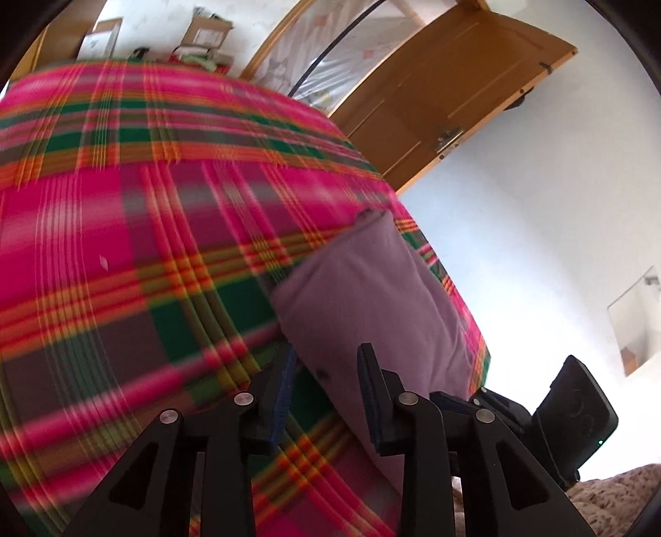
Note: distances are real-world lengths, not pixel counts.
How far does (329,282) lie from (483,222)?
1.33 meters

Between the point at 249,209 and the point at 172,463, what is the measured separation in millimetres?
211

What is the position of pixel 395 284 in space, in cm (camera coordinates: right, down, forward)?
(5.1, 0.2, 18.9)

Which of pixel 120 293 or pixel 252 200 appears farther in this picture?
pixel 252 200

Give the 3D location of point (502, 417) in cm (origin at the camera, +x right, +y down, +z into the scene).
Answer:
(15.6, 12.2, 16.3)

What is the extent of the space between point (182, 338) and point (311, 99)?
6.550 feet

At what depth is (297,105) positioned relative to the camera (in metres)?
0.51

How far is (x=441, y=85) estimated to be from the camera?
0.97 metres

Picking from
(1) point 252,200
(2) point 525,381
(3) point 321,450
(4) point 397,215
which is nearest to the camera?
(3) point 321,450

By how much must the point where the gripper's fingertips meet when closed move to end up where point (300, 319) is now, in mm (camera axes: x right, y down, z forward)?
(-17, -12, 25)

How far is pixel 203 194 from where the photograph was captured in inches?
7.48

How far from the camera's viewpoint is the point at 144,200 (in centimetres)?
14.7

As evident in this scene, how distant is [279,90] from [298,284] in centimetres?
184.6

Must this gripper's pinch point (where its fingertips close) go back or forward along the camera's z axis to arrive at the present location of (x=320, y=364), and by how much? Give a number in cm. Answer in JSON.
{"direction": "forward", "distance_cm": 2.6}

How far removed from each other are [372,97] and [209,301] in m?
1.82

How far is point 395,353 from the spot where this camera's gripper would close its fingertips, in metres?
0.06

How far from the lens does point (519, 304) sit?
3.453 feet

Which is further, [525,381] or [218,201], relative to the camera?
[525,381]

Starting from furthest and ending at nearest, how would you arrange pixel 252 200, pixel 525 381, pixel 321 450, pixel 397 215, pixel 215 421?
pixel 525 381 → pixel 397 215 → pixel 252 200 → pixel 321 450 → pixel 215 421

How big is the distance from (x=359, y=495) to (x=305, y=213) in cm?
27.4

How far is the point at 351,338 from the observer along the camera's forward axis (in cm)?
15.5

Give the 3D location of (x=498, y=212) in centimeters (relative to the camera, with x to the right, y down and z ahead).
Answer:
(90.1, -37.2, 108.8)

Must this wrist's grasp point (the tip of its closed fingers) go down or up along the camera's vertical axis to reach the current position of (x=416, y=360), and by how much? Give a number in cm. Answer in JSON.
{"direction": "down", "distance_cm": 2.4}

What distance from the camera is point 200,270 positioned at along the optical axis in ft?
0.52

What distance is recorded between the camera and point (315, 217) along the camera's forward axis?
0.28 m

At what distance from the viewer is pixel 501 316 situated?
44.38 inches
